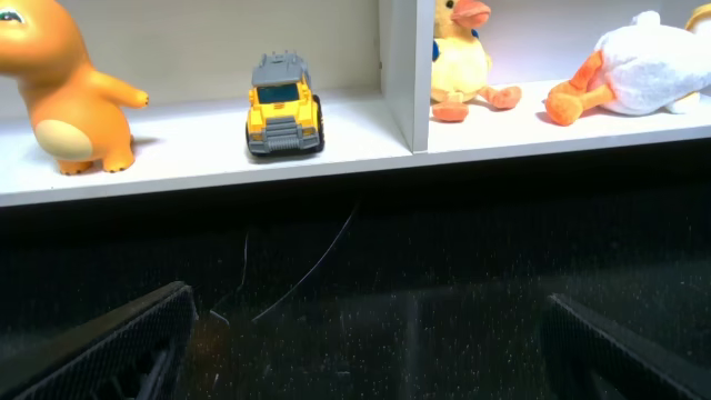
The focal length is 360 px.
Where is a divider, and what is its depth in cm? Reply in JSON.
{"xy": [404, 67], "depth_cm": 30.3}
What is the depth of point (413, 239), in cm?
35.1
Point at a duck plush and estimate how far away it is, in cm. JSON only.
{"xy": [461, 61], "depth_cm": 34.5}
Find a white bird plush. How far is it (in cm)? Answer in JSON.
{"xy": [639, 67], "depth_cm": 29.3}
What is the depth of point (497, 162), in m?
0.461
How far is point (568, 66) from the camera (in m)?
0.433
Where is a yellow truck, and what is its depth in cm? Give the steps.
Pixel: (283, 106)
Opposite edges: (250, 106), (319, 101)
Size in the image = sqrt((319 - 250)**2 + (106 - 101)**2) = 69 px
Physical size ~ 5.6 cm
Distance from the camera = focal length * physical size / size in the image = 360 * 5.6 / 69 = 29.2 cm
